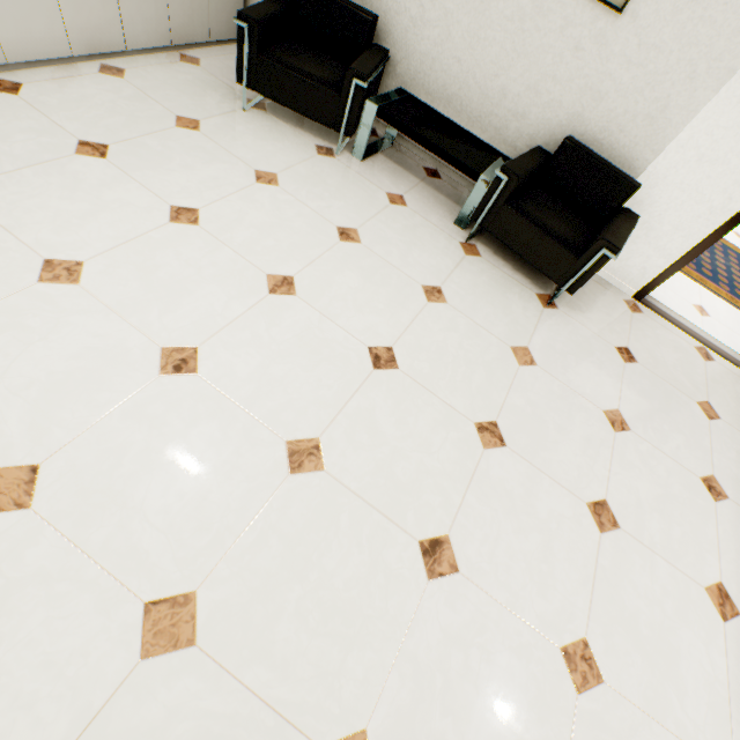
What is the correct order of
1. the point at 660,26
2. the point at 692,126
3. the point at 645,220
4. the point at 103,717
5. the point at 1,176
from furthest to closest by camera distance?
the point at 645,220
the point at 692,126
the point at 660,26
the point at 1,176
the point at 103,717

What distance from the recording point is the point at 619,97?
271 centimetres

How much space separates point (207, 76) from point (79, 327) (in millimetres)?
2817

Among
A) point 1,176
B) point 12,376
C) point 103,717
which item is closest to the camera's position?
point 103,717

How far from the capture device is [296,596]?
141 cm

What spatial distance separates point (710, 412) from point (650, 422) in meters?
0.75

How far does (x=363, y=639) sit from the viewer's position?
1398 millimetres

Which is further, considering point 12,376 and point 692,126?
point 692,126

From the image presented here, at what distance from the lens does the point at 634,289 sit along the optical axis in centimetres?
345

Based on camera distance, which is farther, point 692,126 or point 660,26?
point 692,126

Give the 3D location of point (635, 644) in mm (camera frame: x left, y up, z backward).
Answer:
(-1231, -1273, -1716)

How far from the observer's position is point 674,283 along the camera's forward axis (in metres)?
3.95

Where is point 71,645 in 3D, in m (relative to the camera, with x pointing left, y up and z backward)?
(0.93, -0.86, -1.15)

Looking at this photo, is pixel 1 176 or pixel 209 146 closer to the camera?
pixel 1 176

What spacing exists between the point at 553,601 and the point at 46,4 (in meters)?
4.60

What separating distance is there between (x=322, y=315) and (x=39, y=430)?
4.49ft

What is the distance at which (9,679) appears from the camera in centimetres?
108

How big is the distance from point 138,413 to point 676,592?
279 centimetres

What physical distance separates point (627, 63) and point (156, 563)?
402 centimetres

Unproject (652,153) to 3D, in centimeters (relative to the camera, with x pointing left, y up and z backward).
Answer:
(-214, 164, -280)

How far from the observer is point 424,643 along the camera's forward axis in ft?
4.77

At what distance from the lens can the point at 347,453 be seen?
1.78m

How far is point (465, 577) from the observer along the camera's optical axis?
1639 mm
